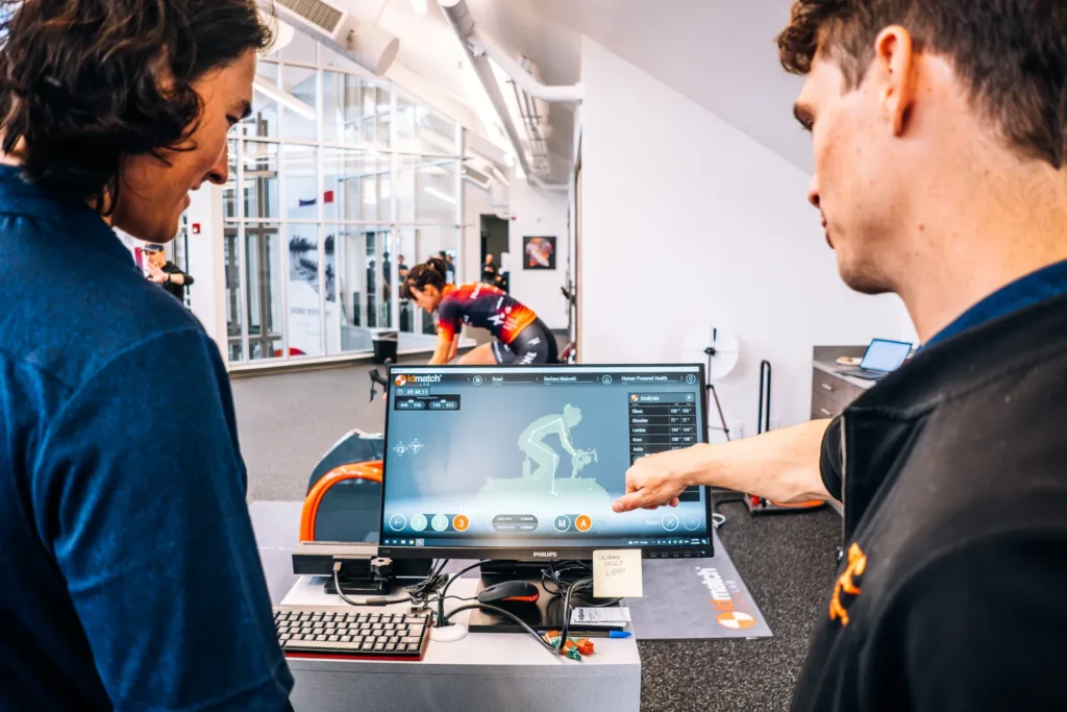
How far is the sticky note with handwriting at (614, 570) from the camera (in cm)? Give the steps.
Endpoints: (592, 573), (642, 573)
Physical span ~ 9.6 cm
Apparent span = 642 - 592 = 50 px
Focal length ~ 760 px
Distance = focal length * physical span / apparent span = 760 * 9.6 / 50 = 145.9 cm
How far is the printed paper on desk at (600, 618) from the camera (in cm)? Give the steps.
Endpoints: (570, 615), (631, 618)
Physical span ~ 11.8 cm
Apparent span = sqrt((631 - 570)**2 + (618 - 615)**2) = 61 px
Distance = focal length * physical span / apparent span = 760 * 11.8 / 61 = 147.0 cm
